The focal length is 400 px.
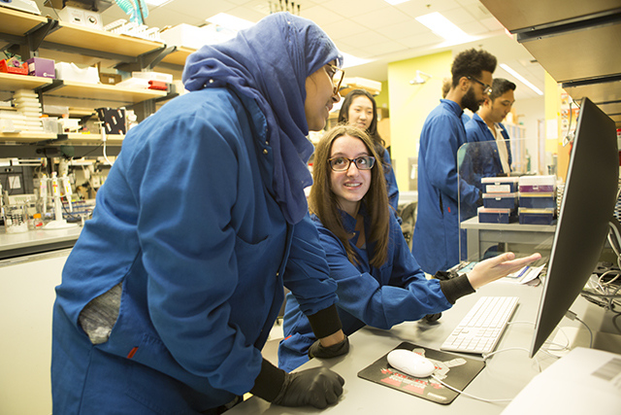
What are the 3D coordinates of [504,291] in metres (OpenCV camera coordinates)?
(0.68, 0.29, 1.42)

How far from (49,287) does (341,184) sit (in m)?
1.93

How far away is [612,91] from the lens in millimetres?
1313

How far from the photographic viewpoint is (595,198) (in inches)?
28.6

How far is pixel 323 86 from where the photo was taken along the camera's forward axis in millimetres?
907

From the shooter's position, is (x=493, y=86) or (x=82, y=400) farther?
(x=493, y=86)

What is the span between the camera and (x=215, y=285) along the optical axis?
2.10 feet

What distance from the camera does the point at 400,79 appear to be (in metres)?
7.71

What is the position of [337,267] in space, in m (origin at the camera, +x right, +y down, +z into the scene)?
(0.08, 0.18, 1.18)

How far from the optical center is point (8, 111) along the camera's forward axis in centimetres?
286

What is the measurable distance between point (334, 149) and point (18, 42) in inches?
119

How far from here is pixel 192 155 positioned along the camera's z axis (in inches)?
23.7

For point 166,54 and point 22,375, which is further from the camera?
point 166,54

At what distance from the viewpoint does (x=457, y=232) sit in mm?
2318

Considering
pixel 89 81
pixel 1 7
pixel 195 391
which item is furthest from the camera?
pixel 89 81

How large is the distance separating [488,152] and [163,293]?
205cm

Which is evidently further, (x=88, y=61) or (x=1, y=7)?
(x=88, y=61)

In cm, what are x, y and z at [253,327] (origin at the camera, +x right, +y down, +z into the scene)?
(-12, 25, 83)

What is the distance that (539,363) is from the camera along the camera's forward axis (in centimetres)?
89

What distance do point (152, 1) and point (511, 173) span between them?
460 cm

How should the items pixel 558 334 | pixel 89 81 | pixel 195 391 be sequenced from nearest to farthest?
pixel 195 391, pixel 558 334, pixel 89 81

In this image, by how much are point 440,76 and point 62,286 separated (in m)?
7.49

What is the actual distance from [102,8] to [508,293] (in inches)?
147
